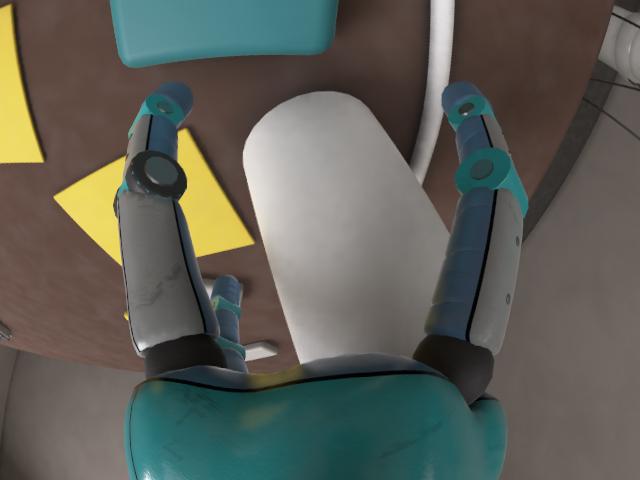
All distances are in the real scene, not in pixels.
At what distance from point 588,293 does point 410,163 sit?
1633mm

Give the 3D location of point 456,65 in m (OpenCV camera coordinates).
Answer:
(0.098, -0.125, 0.172)

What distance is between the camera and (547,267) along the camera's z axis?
4.705 feet

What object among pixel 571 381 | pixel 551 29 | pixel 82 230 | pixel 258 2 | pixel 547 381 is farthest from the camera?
pixel 547 381

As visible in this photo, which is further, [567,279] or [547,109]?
[567,279]

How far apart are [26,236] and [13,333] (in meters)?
0.681

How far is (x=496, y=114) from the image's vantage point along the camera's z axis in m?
0.203

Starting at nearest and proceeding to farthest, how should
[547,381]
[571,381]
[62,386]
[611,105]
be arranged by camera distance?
[611,105] < [571,381] < [547,381] < [62,386]

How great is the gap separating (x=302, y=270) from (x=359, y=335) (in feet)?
0.124

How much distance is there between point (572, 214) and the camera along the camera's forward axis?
121.4 centimetres

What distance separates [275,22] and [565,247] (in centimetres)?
183.8

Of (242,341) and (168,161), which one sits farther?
(242,341)

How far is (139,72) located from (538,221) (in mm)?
2012

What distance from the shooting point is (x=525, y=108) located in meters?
0.196

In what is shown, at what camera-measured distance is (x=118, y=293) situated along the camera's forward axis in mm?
363

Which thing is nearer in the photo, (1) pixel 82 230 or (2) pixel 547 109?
(2) pixel 547 109

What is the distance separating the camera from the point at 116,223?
9.96 inches

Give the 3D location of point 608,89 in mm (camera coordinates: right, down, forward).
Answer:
(1369, -714, 794)

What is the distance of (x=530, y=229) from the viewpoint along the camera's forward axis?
5.124 feet

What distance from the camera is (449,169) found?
0.812 feet

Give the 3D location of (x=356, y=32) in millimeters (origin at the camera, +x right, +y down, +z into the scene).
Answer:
(23, -131, 155)

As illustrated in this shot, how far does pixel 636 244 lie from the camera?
0.790 metres

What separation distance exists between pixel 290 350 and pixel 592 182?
1.615 metres
